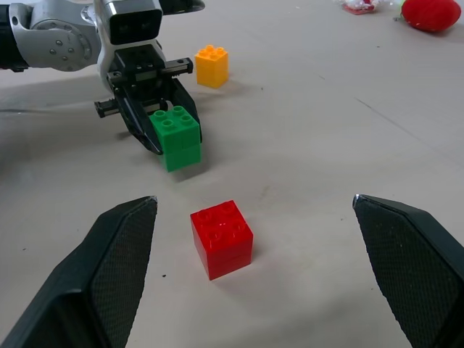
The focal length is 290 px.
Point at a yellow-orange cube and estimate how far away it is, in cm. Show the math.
Pixel: (212, 59)
Opposite edges: (211, 45), (211, 87)
Apparent size = 87 - 45 = 42 px
Real size ≈ 5.2 cm
Depth = focal length × real size / apparent size = 290 × 5.2 / 42 = 35.9 cm
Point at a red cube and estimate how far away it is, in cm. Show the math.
Pixel: (222, 235)
Opposite edges: (211, 207), (235, 269)
Apparent size = √((235 - 211)² + (269 - 207)²) = 66 px
Real size ≈ 4.3 cm
Depth = focal length × real size / apparent size = 290 × 4.3 / 66 = 18.9 cm
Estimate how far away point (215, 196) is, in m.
0.235
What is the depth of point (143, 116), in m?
0.235
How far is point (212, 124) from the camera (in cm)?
30.4
